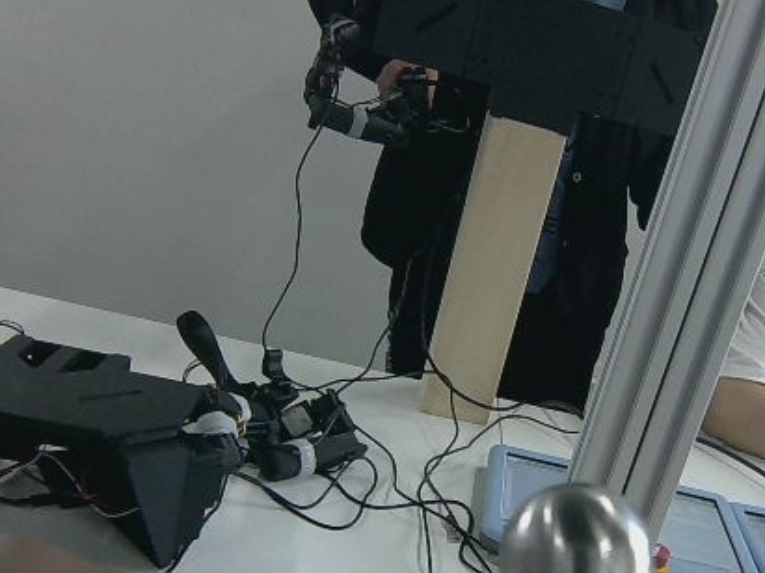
**Question:** What's the real length of the wooden stand at 516,170, longest dimension (metres)? A rough figure will do.
**Answer:** 0.35 meters

**Question:** I need the width of the wooden stand at 516,170. Measure in metres. A rough figure will do.
**Answer:** 0.10 meters

**Question:** If I'm looking through this camera, how far away is the wooden stand at 516,170 (metres)? A rough figure will do.
**Answer:** 1.06 meters

